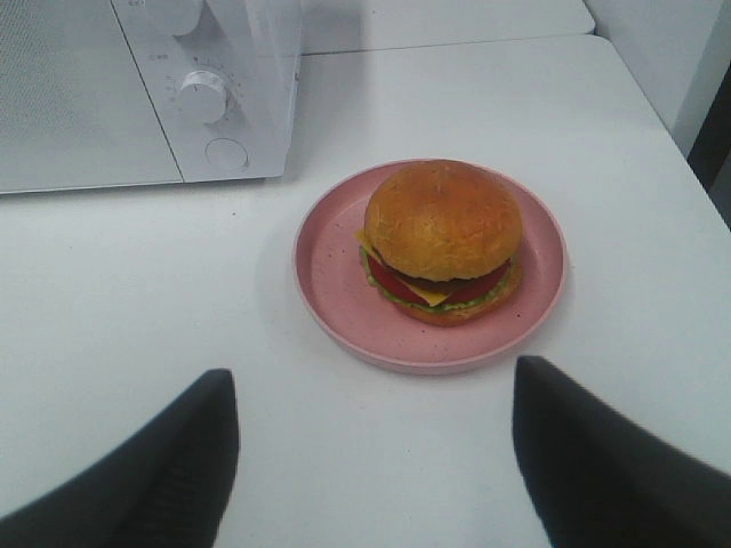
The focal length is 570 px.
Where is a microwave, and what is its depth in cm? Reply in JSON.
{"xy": [126, 91], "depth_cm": 44.6}
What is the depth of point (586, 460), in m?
0.086
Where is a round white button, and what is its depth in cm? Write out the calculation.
Position in the image: (226, 154)
Edges: (206, 154), (247, 154)
Apparent size = 247 - 206 = 41 px
Actual size ~ 3.5 cm
Depth = focal length * actual size / apparent size = 570 * 3.5 / 41 = 48.7 cm
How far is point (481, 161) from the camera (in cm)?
54.9
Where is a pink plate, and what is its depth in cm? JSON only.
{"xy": [348, 308], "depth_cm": 42.6}
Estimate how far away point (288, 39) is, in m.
0.585
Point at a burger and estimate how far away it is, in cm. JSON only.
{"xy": [440, 236], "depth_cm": 34.7}
